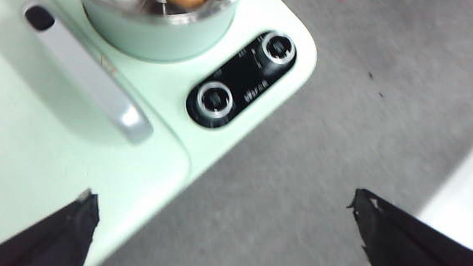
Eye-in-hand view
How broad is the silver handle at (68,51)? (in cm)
Around 2.2 cm.
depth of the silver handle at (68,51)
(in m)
Around 0.285 m.
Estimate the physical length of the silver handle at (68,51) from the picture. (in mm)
Around 134 mm.
